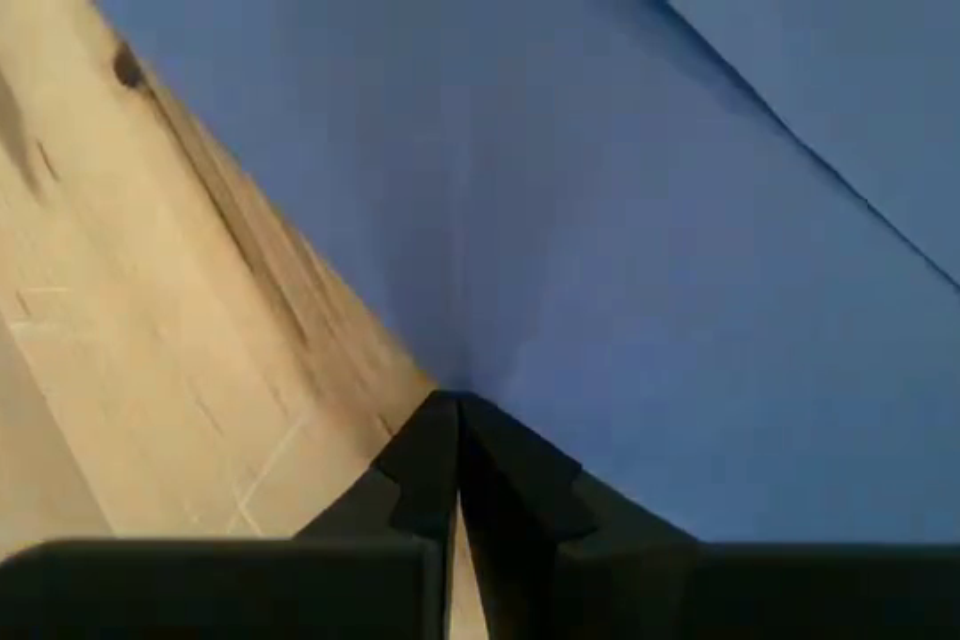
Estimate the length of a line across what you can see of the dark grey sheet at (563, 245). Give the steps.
True size: about 7.6 cm
Edge pixels: (438, 375), (731, 74)
Size in pixels = sqrt((731 - 438)^2 + (375 - 74)^2) = 420 px
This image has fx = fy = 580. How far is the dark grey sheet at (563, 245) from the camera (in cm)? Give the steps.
Depth = focal length * true size / size in pixels = 580 * 7.6 / 420 = 10.5 cm
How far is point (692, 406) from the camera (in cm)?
10.4
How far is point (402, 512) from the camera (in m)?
0.061
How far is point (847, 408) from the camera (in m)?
0.102
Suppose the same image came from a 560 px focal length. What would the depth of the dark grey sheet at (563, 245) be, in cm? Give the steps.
Depth = focal length * true size / size in pixels = 560 * 7.6 / 420 = 10.1 cm
